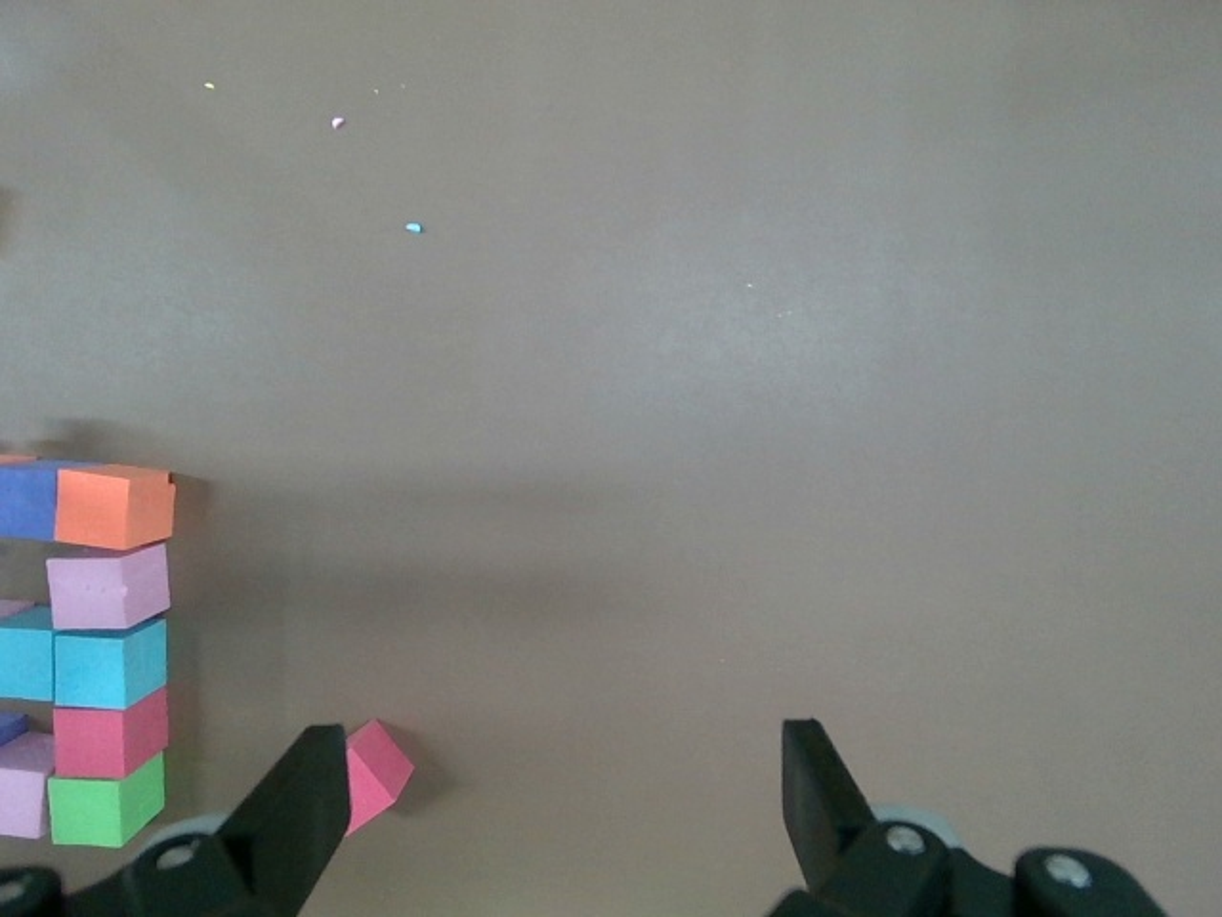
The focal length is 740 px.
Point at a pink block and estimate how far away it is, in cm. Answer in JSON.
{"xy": [104, 591], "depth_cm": 60.0}
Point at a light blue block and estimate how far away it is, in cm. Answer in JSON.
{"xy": [107, 669], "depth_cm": 60.8}
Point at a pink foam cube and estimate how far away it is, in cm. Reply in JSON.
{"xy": [379, 768], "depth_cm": 62.2}
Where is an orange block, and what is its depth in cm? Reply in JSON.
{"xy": [117, 507], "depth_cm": 58.9}
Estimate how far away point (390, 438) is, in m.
0.642
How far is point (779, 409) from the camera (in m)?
0.630
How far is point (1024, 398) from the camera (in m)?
0.623
